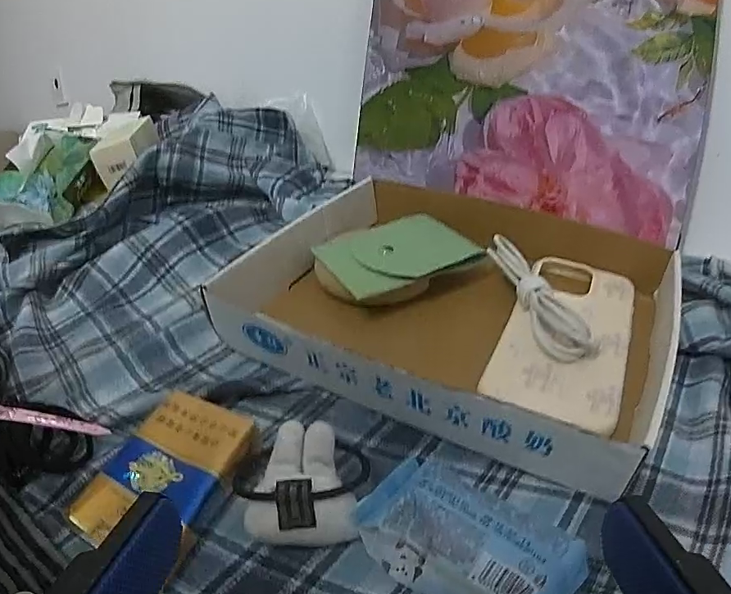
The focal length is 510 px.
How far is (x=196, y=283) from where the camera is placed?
37.0cm

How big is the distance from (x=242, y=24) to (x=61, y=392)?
49.1cm

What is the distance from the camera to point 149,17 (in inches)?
25.28

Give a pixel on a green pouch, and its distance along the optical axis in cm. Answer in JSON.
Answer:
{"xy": [398, 256], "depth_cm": 31.8}

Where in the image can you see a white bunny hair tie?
[296, 482]

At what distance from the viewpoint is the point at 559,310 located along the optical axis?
26.6cm

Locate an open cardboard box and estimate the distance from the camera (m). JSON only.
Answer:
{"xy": [431, 396], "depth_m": 0.211}

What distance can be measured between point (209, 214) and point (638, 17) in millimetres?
369

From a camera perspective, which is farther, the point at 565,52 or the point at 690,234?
the point at 690,234

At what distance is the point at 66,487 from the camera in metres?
0.206

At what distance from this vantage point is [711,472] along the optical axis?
0.617 feet

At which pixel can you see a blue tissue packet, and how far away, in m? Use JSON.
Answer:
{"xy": [468, 555], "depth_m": 0.148}

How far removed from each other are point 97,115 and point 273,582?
615 mm

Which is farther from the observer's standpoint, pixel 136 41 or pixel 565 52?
pixel 136 41

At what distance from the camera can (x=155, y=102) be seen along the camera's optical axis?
0.620 m

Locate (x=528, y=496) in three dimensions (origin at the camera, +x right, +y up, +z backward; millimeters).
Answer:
(70, -85, -196)

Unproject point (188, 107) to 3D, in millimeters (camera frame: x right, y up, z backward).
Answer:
(-224, 243, -581)

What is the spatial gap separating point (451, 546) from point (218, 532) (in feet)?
0.323

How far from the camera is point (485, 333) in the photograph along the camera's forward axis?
28.9 cm

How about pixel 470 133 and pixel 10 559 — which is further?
pixel 470 133

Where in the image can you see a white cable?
(542, 301)

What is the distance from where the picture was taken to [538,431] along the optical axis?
0.188 m

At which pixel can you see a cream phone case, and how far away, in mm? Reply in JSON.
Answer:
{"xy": [562, 355], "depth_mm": 249}
